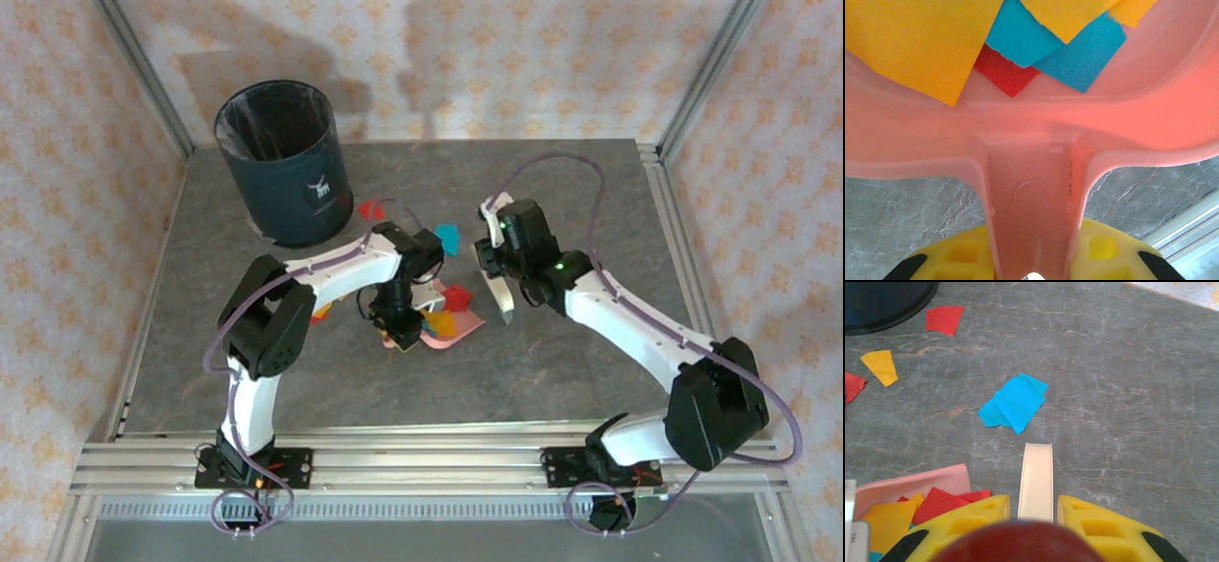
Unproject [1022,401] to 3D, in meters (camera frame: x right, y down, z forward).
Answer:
(-0.015, -0.024, 0.298)

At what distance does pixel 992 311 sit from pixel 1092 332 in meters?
0.163

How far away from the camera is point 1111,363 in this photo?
33.1cm

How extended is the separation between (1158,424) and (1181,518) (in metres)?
0.113

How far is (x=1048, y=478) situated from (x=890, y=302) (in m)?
0.348

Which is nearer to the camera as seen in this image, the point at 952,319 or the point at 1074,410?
the point at 1074,410

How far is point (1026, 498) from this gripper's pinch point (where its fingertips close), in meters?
0.072

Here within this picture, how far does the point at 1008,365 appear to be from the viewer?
0.322 m

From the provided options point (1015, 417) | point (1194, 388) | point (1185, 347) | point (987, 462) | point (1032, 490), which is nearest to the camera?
point (1032, 490)

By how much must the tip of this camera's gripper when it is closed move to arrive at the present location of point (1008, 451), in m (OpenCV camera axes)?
(-0.031, 0.002, 0.179)

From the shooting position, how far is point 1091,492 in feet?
0.845

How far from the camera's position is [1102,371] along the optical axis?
1.064 feet

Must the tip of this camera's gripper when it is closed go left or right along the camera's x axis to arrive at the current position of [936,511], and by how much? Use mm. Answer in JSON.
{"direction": "left", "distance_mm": 102}

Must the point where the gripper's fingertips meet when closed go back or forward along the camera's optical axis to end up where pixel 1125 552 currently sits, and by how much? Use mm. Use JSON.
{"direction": "back", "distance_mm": 32}

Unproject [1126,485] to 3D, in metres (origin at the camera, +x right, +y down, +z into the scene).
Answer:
(0.106, 0.076, 0.262)

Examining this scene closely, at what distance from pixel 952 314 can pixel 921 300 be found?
0.168 feet

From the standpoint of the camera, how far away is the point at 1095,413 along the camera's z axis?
0.297 m

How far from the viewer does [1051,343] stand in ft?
1.120

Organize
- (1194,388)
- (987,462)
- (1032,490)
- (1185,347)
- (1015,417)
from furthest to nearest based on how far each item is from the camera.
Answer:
1. (1185,347)
2. (1194,388)
3. (1015,417)
4. (987,462)
5. (1032,490)

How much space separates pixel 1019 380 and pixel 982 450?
108 millimetres

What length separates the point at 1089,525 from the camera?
0.074m

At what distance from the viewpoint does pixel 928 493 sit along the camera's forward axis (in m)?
0.243

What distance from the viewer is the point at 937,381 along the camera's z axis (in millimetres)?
307

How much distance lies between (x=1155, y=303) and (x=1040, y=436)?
1.033ft

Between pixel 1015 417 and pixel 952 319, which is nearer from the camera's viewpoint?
pixel 1015 417

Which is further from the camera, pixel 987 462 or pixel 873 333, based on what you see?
pixel 873 333

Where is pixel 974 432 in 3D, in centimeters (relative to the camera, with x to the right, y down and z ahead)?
(-7.3, 1.5, 28.0)
